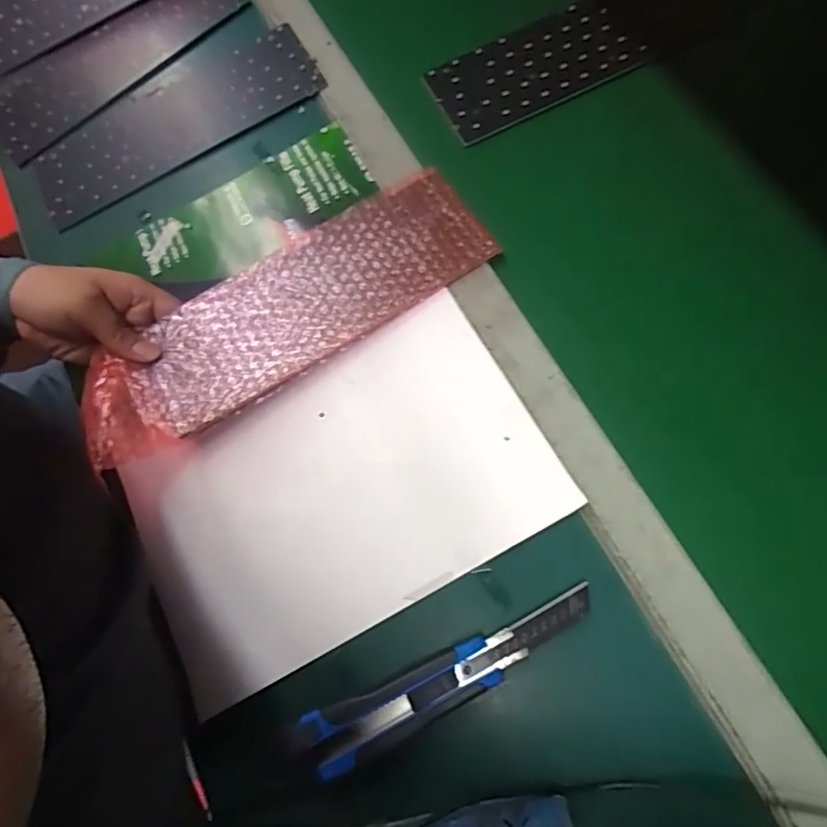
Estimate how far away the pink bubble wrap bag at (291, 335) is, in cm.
39.4
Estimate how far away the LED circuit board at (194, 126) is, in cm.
49.2
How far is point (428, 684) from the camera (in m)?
0.31
